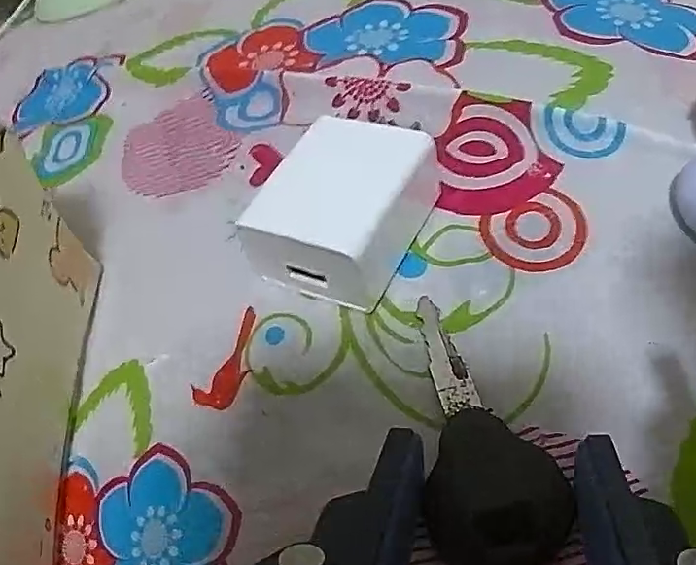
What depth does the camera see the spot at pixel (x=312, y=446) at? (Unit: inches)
I'd say 5.4 in.
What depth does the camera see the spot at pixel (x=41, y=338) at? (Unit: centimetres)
Looks like 14.7 cm.
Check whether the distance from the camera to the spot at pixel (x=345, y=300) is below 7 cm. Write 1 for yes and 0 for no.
0
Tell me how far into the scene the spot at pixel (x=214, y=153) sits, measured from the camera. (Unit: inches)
8.4 in, roughly.
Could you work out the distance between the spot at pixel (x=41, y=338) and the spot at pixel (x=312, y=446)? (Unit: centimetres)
Around 8.0 cm, point to point.
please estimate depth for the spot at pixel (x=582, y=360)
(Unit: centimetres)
The depth is 13.3 cm.
